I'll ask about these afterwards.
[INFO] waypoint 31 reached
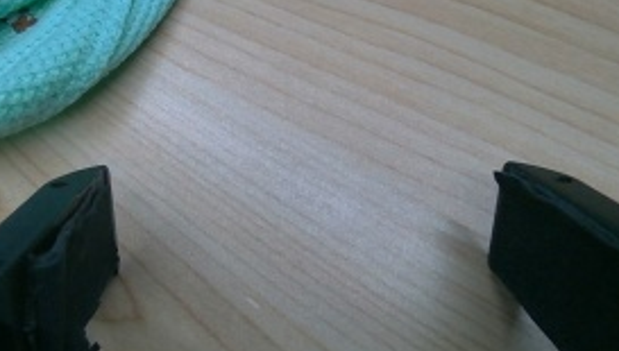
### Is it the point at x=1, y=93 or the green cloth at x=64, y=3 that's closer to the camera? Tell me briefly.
The point at x=1, y=93, I think.

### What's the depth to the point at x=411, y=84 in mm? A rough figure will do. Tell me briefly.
Around 128 mm.

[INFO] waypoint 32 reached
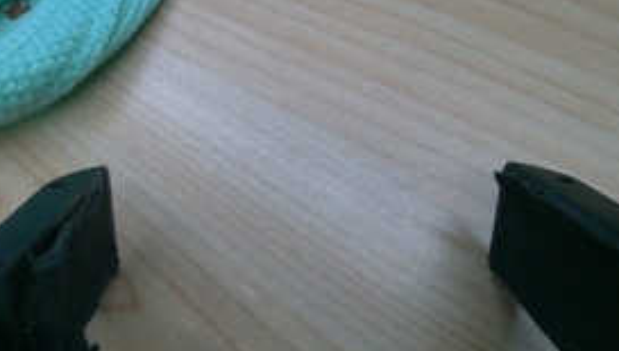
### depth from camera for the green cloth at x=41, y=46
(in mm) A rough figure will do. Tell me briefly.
It's roughly 104 mm from the lens.

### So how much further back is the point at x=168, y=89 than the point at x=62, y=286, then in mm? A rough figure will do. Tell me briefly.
The point at x=168, y=89 is farther by 57 mm.

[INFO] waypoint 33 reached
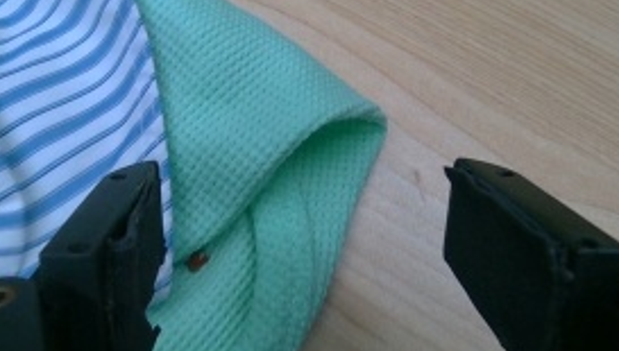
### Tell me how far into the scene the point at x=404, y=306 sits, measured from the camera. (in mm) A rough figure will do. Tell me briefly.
Approximately 141 mm.

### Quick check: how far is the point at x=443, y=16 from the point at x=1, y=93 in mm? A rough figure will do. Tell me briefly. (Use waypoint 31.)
114 mm

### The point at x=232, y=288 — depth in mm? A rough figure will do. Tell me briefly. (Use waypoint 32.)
Approximately 100 mm.

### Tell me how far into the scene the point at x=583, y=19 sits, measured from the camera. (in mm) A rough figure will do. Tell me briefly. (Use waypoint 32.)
Looks like 139 mm.

